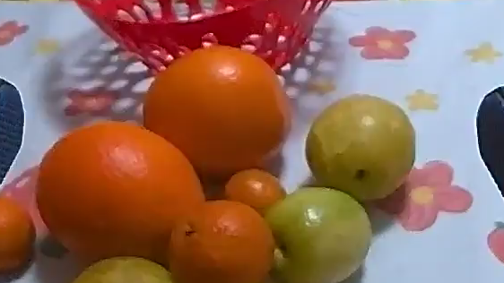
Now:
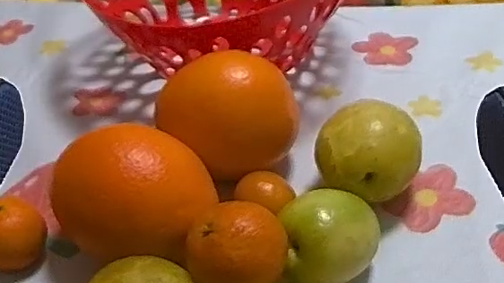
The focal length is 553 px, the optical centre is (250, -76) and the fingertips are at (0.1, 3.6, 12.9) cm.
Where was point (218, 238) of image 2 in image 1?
[200, 238]
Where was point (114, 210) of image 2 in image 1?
[97, 209]
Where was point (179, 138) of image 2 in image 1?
[165, 136]
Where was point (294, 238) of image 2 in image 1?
[280, 238]
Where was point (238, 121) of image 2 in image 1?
[225, 118]
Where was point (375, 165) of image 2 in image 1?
[366, 162]
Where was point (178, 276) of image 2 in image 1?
[160, 276]
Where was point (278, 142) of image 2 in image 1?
[268, 140]
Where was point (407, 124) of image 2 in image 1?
[400, 120]
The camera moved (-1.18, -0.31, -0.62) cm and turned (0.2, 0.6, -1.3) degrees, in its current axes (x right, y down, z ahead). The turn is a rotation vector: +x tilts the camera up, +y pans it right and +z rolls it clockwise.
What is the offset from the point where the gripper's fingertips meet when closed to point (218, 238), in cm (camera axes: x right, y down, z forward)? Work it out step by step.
Match in image 1: (200, 238)
Lens distortion: too large to triangulate
Depth by eye ≈ 20.2 cm
Right of the camera ≈ -1.3 cm
Down from the camera ≈ 13.0 cm
Offset = (right, down, depth) - fingertips = (-1.3, 13.0, 20.2) - (0.1, 3.6, 12.9) = (-1.4, 9.4, 7.3) cm
Between the fingers? no
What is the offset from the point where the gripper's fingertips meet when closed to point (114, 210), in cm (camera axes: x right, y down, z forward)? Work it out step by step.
Match in image 1: (97, 209)
Lens distortion: too large to triangulate
Depth by eye ≈ 22.5 cm
Right of the camera ≈ -6.3 cm
Down from the camera ≈ 13.2 cm
Offset = (right, down, depth) - fingertips = (-6.3, 13.2, 22.5) - (0.1, 3.6, 12.9) = (-6.4, 9.6, 9.6) cm
Between the fingers? no
